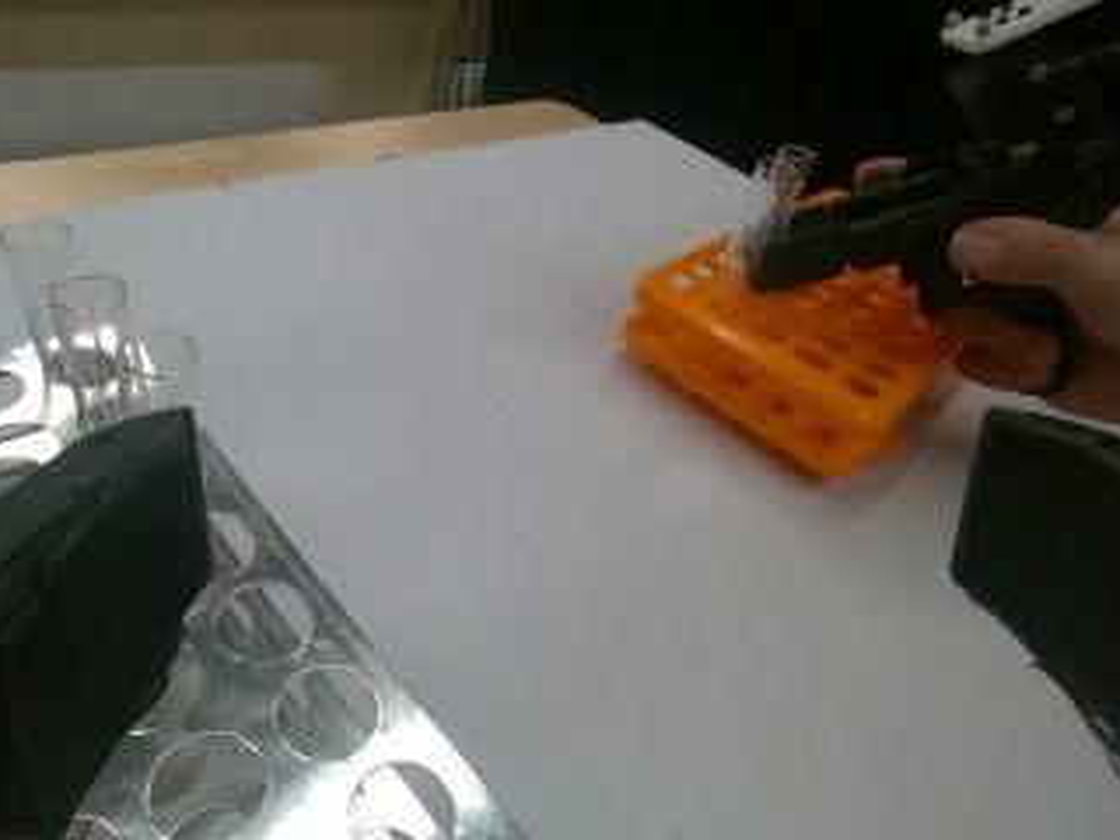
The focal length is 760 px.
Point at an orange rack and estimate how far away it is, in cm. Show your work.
Position in the image: (813, 358)
Edges: (680, 256), (908, 406)
Size in the image = √((908 − 680)² + (406 − 256)²) = 273 px
Actual size ≈ 12.5 cm
Depth = focal length × actual size / size in the image = 760 × 12.5 / 273 = 34.8 cm
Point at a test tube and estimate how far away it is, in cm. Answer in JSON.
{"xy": [85, 295], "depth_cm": 16.3}
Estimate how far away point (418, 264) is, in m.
0.411
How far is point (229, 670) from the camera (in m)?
0.141
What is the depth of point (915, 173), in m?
0.346
